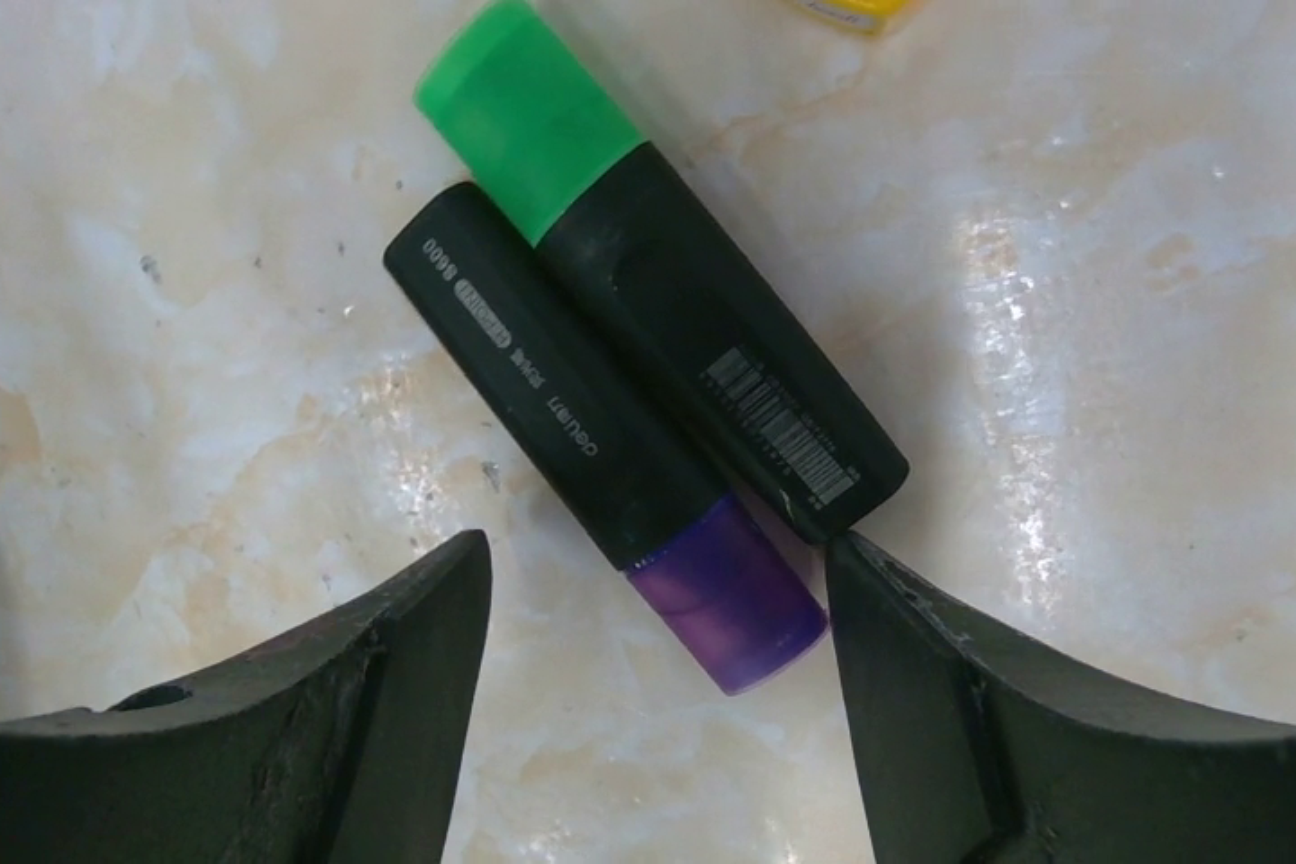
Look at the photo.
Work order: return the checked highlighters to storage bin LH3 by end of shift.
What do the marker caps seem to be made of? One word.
Plastic
What's the distance from my viewpoint to the purple-capped marker at (609, 440)?
13.7cm
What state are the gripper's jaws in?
Open, spread apart
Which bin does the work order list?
Storage bin LH3
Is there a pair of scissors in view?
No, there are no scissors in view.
Report the longest visible dimension of the purple-capped marker at (609, 440).
10.5cm
